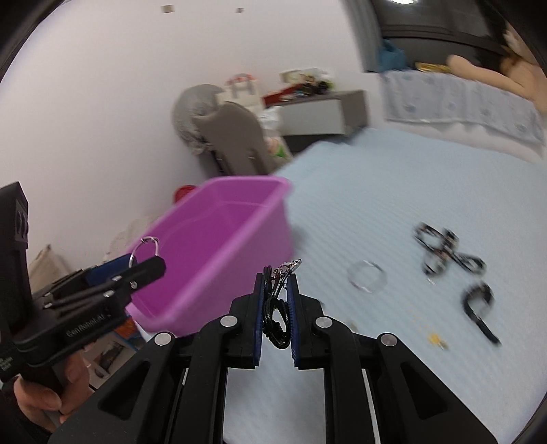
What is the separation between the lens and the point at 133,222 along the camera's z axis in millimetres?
1034

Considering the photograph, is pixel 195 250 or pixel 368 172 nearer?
pixel 195 250

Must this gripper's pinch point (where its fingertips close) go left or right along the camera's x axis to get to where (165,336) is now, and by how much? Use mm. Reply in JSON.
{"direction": "left", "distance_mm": 43}

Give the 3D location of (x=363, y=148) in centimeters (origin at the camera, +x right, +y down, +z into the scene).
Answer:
(42.6, -40.9, 88.8)

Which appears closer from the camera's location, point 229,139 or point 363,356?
point 363,356

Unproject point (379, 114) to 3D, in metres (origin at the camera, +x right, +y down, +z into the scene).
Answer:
(0.660, -0.746, 1.046)

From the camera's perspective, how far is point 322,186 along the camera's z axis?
69.5 centimetres

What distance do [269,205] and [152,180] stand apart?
3.948 feet

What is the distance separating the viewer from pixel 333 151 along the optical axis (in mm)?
927

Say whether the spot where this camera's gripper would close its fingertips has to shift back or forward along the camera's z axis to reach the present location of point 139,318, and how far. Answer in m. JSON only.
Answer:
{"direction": "forward", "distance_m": 0.082}

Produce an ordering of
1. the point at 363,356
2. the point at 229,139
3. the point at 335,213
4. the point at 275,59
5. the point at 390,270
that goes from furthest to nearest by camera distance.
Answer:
the point at 275,59 → the point at 229,139 → the point at 335,213 → the point at 390,270 → the point at 363,356

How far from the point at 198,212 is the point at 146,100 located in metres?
1.141

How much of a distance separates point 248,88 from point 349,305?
1.127 m

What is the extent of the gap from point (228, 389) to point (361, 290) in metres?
0.305

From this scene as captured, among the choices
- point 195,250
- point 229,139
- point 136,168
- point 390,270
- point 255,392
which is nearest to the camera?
point 255,392

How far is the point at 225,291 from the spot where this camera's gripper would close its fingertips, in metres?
0.189

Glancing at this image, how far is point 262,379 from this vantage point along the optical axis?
11.24 inches

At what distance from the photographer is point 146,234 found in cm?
38.9

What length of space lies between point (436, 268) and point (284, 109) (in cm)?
104.5

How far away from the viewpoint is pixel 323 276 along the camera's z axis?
421 millimetres

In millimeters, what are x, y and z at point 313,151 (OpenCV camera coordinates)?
(188, -402, 964)

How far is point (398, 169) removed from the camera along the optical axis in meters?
0.667

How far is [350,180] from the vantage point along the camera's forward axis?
2.238 ft

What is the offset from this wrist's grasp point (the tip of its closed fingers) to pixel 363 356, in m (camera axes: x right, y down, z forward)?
(0.031, 0.008, -0.067)

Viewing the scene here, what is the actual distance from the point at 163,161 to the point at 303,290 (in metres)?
1.280

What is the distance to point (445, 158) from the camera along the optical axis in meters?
0.645

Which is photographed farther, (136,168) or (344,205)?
(136,168)
